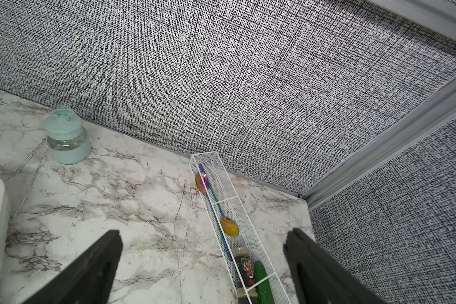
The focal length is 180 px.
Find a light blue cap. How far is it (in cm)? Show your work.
Location: (62, 127)
Endpoints: (61, 108), (63, 140)
Size in pixels = sqrt((63 - 61)^2 + (140 - 108)^2) = 32 px
True size ≈ 7.0 cm
Depth = focal length * true size / size in pixels = 180 * 7.0 / 32 = 39.4 cm
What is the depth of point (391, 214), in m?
0.394
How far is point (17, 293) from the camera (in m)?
0.285
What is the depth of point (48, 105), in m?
0.561
